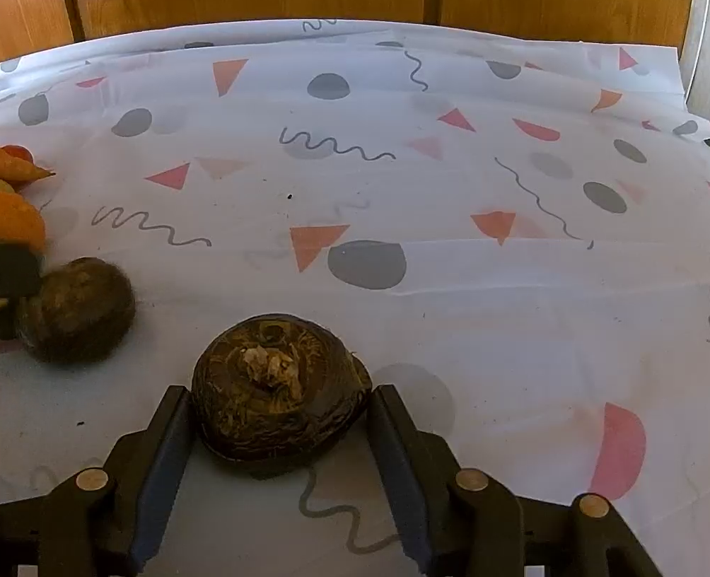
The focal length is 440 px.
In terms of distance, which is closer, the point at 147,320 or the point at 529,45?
the point at 147,320

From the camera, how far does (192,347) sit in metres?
0.133

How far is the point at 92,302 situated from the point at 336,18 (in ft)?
1.298

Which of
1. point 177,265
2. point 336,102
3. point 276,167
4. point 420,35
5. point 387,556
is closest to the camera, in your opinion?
point 387,556

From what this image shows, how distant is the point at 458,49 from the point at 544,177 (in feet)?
0.713

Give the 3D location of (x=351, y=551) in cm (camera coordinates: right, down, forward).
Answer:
(0.2, 6.4, 9.2)

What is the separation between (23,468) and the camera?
9.2 centimetres

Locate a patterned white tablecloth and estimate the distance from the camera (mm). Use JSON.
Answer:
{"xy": [431, 225], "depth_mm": 188}

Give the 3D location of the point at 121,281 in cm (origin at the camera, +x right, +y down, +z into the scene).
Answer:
(-7.6, -0.2, 12.8)

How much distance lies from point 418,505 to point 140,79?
1.025 ft

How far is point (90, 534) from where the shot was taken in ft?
0.183

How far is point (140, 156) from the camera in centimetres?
22.1

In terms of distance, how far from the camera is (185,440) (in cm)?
9.8

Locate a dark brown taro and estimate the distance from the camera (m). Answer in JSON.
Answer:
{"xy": [279, 395], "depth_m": 0.099}

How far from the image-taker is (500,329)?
0.148 meters

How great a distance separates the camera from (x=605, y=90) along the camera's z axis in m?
0.294

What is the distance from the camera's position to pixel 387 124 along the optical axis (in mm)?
257

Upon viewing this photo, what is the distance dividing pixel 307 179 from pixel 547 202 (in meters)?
0.126

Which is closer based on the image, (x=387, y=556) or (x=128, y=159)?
(x=387, y=556)
